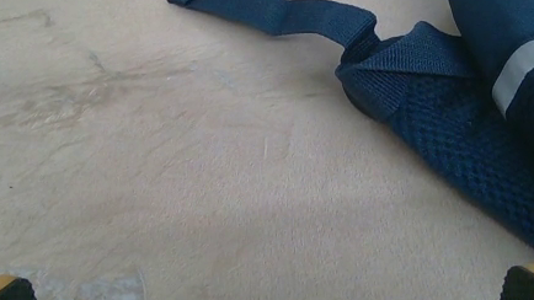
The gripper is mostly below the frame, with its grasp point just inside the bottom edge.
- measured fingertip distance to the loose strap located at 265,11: 16.4 cm
